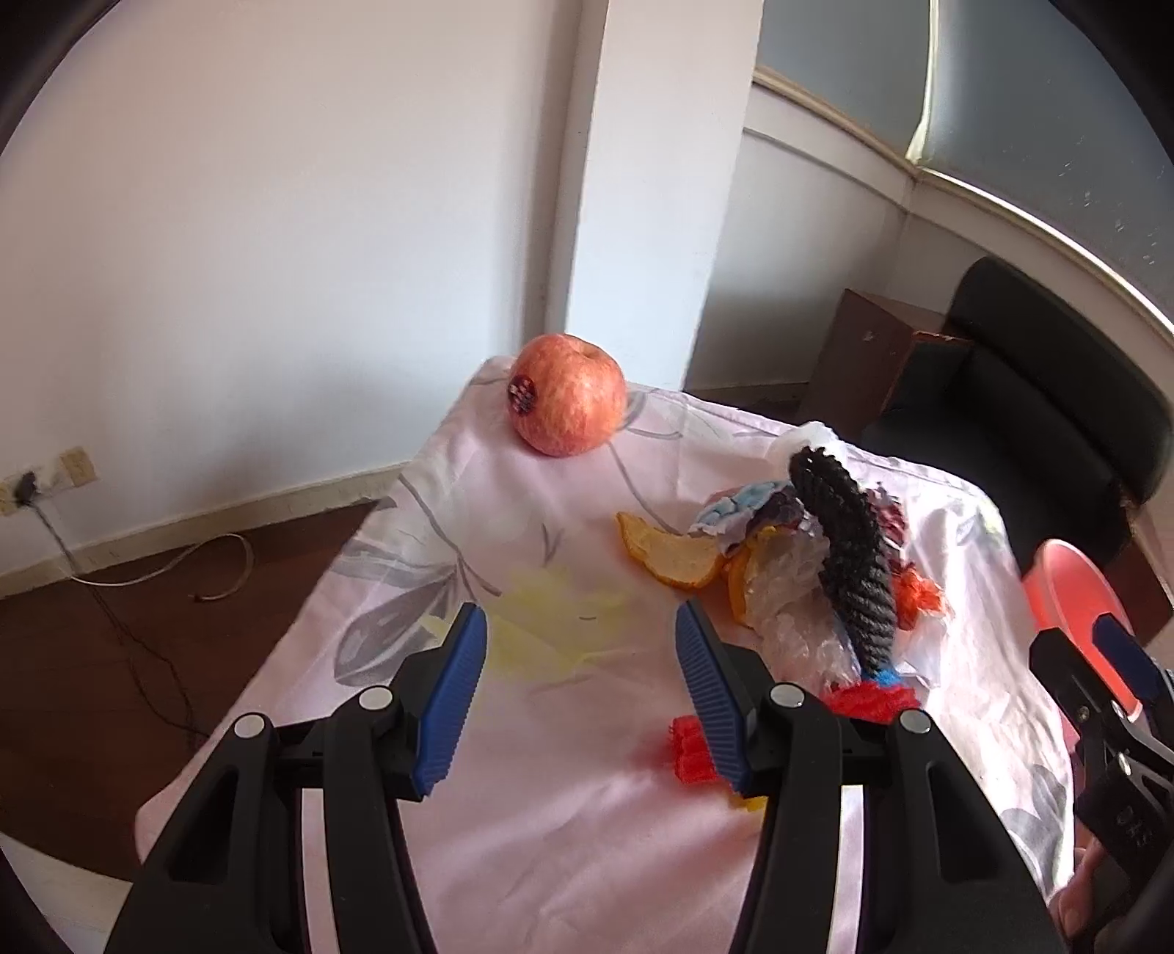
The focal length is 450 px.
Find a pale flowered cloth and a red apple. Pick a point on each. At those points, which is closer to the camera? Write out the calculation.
Pale flowered cloth: at (560, 836), depth ~ 14.1 cm
Red apple: at (569, 392), depth ~ 27.0 cm
Comparison: 14.1 < 27.0
Answer: pale flowered cloth
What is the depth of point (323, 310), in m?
0.606
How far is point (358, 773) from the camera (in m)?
0.054
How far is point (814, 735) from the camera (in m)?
0.063
